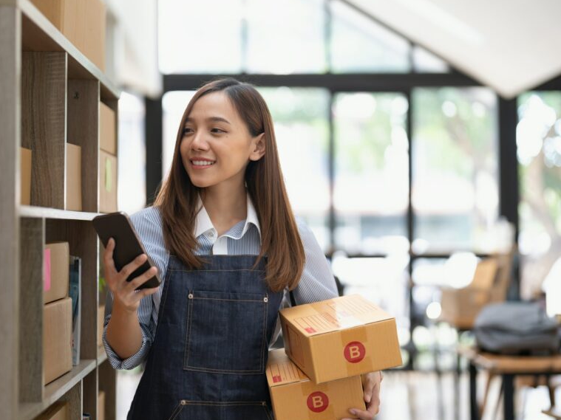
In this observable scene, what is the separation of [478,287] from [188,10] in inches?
170

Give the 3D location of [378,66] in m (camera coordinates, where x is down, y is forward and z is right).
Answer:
(-1.51, 7.99, 1.02)

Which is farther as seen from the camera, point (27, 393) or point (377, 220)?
point (377, 220)

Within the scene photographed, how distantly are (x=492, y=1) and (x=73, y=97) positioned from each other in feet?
15.9

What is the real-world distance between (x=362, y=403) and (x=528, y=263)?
6.83 meters

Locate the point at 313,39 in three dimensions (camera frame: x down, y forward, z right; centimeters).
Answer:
(-181, 803, 35)

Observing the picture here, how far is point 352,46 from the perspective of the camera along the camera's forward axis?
8007 mm

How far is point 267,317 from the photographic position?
1755 millimetres

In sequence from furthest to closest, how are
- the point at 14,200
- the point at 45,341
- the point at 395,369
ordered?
the point at 395,369 → the point at 45,341 → the point at 14,200

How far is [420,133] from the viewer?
800 cm

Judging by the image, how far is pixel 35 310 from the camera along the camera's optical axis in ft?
4.57

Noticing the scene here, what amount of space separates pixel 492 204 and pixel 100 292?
642cm

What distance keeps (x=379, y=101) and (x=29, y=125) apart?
21.8ft

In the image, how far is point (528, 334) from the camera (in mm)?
3245

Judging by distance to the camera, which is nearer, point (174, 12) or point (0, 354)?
point (0, 354)

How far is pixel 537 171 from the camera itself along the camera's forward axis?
314 inches

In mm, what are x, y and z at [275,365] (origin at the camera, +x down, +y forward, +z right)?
(353, 1700, -12)

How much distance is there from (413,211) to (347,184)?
742mm

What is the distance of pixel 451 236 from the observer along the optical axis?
7.92m

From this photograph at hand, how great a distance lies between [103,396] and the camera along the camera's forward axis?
227 cm

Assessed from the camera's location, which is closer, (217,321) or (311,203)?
(217,321)

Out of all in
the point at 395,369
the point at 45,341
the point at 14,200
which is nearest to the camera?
the point at 14,200

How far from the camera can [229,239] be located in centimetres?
179
